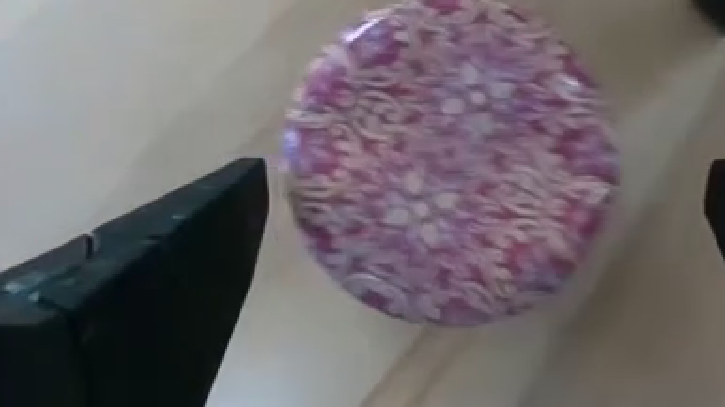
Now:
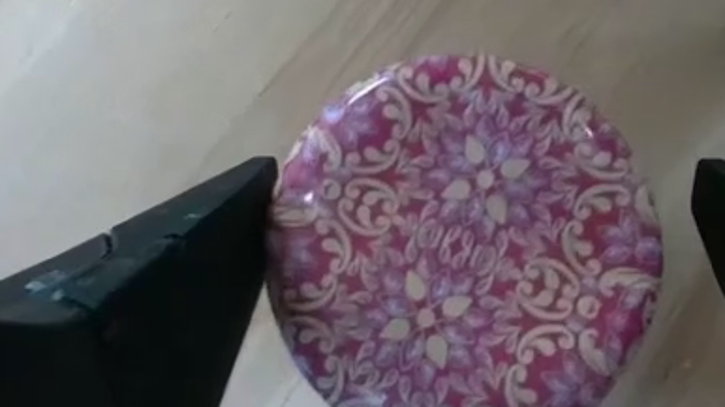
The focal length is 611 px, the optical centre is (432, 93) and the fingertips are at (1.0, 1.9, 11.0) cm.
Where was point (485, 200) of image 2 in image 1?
[475, 115]
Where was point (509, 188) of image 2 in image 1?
[497, 106]
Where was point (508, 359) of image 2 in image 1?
[489, 244]
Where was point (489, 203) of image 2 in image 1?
[478, 118]
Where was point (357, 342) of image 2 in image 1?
[363, 225]
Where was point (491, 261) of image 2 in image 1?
[478, 165]
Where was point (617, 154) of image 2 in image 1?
[588, 84]
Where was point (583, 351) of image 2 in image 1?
[550, 241]
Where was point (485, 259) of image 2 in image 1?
[473, 164]
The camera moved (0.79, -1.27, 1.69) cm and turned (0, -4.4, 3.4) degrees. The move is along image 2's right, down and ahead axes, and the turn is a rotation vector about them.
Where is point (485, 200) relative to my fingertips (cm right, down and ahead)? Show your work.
Match in image 1: (475, 115)
Lens distortion: small
Corrected for the turn = (475, 115) rotated by (0, 4.4, -3.4) degrees = (524, 111)
Disparity in y = 111 - 200 = -89 px
Pixels from centre = 111 - 93 = 18 px
Depth = (focal length * move down - pixels from centre * move ahead) / disparity = (611 * (-1.27) - 18 * 1.69) / (-89) = (-775.97 - 30.42) / (-89) = -806.39 / (-89) = 9.1 cm
Right of the camera = (x - centre x) * depth / focal length = (485 - 432) * 9.1 / 611 = 0.8 cm
Down from the camera = (y - centre y) * depth / focal length = (200 - 93) * 9.1 / 611 = 1.6 cm
From the fingertips = (right, down, depth) - fingertips = (0.8, 1.6, 9.1) - (1.0, 1.9, 11.0) = (-0.2, -0.3, -1.9) cm
Between the fingers? yes
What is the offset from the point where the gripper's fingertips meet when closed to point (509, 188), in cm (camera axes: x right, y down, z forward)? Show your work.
Match in image 1: (497, 106)
Lens distortion: small
Corrected for the turn = (497, 106) rotated by (0, 4.4, -3.4) degrees = (546, 101)
Disparity in y = 101 - 188 = -87 px
Pixels from centre = 101 - 93 = 8 px
Depth = (focal length * move down - pixels from centre * move ahead) / disparity = (611 * (-1.27) - 8 * 1.69) / (-87) = (-775.97 - 13.52) / (-87) = -789.49 / (-87) = 9.1 cm
Right of the camera = (x - centre x) * depth / focal length = (509 - 432) * 9.1 / 611 = 1.1 cm
Down from the camera = (y - centre y) * depth / focal length = (188 - 93) * 9.1 / 611 = 1.4 cm
From the fingertips = (right, down, depth) - fingertips = (1.1, 1.4, 9.1) - (1.0, 1.9, 11.0) = (0.1, -0.5, -1.9) cm
Between the fingers? maybe
